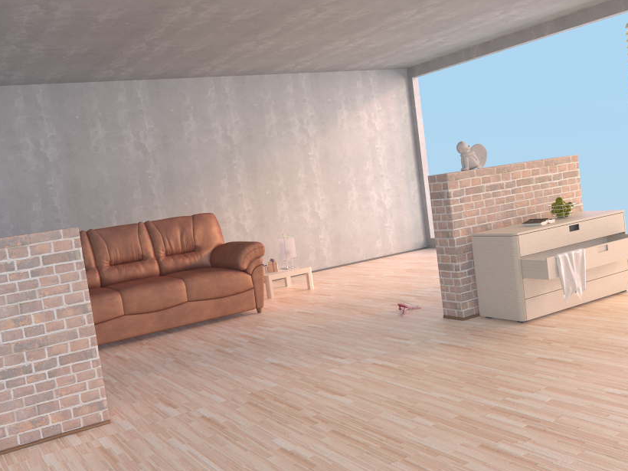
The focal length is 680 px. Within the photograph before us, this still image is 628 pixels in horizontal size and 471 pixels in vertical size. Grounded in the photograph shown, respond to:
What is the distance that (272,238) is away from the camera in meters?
8.23

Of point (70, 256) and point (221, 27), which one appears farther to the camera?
point (221, 27)

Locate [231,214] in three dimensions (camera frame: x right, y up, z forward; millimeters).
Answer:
(-966, 251, 7938)

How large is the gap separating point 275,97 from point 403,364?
5.01m

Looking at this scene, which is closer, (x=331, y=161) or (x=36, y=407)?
(x=36, y=407)

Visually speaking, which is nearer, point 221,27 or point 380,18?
point 221,27

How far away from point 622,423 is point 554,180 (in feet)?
9.72

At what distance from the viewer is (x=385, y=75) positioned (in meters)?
9.13

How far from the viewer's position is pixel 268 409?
348cm

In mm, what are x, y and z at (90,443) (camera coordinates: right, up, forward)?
(-1097, -1024, 3284)

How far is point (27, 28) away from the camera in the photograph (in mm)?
4782

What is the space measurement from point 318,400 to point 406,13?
3821 mm

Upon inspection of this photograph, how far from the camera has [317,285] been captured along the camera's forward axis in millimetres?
7429

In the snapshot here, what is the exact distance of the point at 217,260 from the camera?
648cm

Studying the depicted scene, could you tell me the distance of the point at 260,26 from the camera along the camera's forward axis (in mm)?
5712

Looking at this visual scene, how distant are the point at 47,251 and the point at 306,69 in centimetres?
539

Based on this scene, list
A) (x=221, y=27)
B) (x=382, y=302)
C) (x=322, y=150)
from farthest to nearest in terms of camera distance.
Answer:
(x=322, y=150), (x=382, y=302), (x=221, y=27)

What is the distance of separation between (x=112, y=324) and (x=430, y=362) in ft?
9.10

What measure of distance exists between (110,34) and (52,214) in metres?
2.36

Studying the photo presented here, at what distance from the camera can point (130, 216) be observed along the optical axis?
7.31 meters

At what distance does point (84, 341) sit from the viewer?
3.50 meters

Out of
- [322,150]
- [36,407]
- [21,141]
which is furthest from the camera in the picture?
[322,150]

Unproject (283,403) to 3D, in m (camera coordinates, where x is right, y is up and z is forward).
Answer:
(-0.16, -0.88, 3.53)
